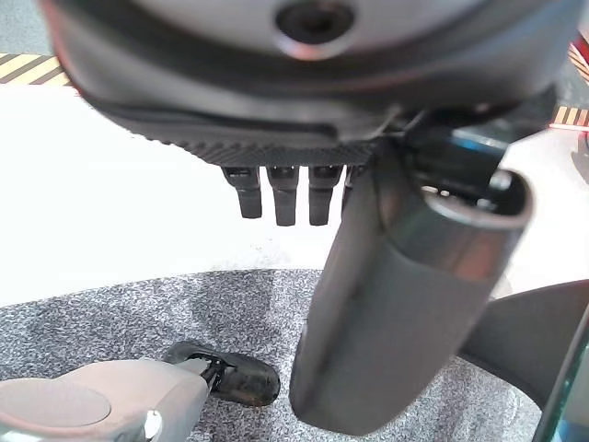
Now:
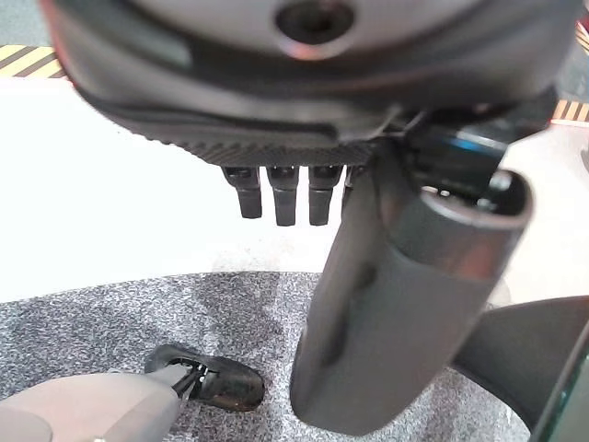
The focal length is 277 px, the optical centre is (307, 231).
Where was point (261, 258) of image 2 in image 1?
[273, 256]
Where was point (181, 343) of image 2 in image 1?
[198, 339]
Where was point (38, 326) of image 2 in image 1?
[56, 325]
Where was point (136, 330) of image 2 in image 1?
[154, 327]
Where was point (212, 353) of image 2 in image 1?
[227, 349]
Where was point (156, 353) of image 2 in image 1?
[175, 349]
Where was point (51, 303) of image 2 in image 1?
[70, 302]
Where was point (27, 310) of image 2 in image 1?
[45, 310]
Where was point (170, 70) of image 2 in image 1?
on the gripper
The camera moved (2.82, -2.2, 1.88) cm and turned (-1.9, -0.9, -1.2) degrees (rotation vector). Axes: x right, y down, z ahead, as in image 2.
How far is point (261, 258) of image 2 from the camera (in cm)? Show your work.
In image 1: (273, 256)
Lens distortion: small
Corrected for the turn = (273, 256) rotated by (1.9, 0.9, 1.2) degrees = (277, 246)
Disparity in x = 277 - 261 = 16 px
Pixels from centre = 277 - 307 = -30 px
Depth = (focal length · move right - pixels from centre · move ahead) / disparity = (277 · 2.82 - (-30) · 1.88) / 16 = (781.14 - (-56.4)) / 16 = 837.54 / 16 = 52.3 cm
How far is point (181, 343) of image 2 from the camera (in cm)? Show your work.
In image 1: (198, 339)
Lens distortion: small
Corrected for the turn = (198, 339) rotated by (1.9, 0.9, 1.2) degrees = (202, 326)
Disparity in x = 202 - 181 = 21 px
Pixels from centre = 202 - 307 = -105 px
Depth = (focal length · move right - pixels from centre · move ahead) / disparity = (277 · 2.82 - (-105) · 1.88) / 21 = (781.14 - (-197.4)) / 21 = 978.54 / 21 = 46.6 cm
